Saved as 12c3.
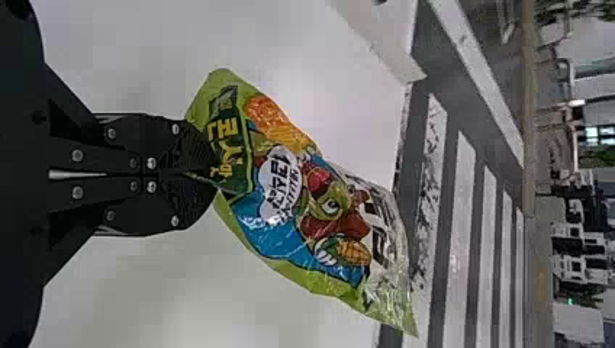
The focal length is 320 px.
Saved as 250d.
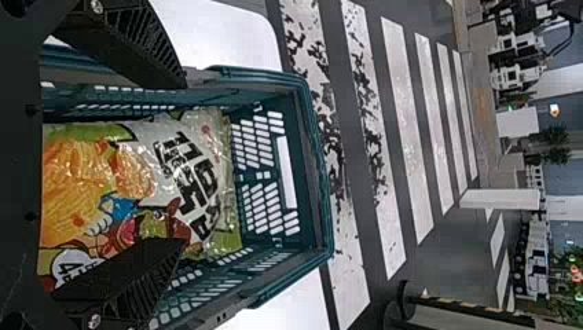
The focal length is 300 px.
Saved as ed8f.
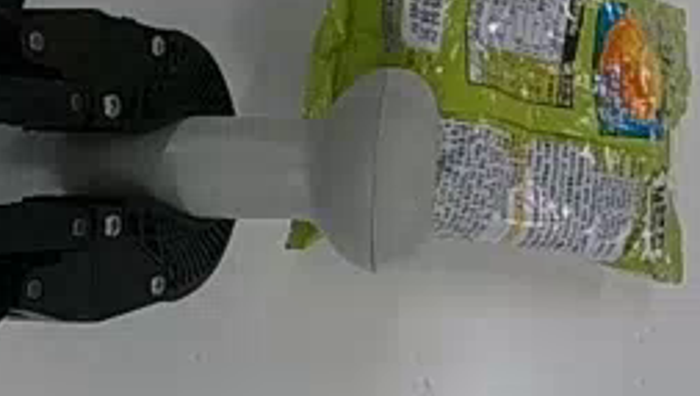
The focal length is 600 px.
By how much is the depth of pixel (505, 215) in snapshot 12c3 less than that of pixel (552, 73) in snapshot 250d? 6.36 meters.
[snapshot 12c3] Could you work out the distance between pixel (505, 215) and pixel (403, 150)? 3.10 meters.
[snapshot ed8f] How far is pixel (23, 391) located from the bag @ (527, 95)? 0.25 meters.
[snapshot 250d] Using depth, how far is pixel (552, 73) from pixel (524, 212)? 5.20 meters.
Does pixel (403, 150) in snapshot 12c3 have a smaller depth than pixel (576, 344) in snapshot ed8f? No.
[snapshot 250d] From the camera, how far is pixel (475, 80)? 5.78 meters.
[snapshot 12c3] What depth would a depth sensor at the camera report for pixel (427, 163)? 2.55 meters.
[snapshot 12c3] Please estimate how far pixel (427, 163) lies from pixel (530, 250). 4.46 meters.
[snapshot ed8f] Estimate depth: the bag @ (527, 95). 0.27 meters.
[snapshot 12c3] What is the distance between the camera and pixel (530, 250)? 5.57 meters.
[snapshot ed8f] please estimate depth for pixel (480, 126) 0.26 meters.
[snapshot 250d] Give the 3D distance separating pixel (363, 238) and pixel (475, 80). 5.21 meters.
